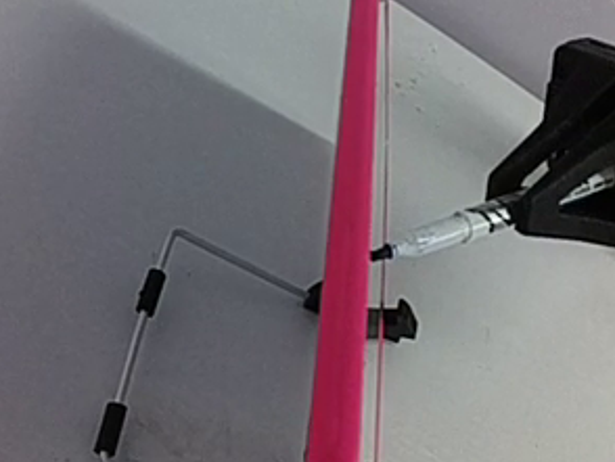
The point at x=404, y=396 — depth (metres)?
0.448m

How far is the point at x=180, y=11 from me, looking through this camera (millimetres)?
592mm

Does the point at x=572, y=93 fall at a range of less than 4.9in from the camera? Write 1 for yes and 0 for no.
0

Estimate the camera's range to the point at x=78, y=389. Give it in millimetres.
356mm

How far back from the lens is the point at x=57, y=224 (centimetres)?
41.2cm

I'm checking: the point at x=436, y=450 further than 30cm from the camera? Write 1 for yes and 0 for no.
1

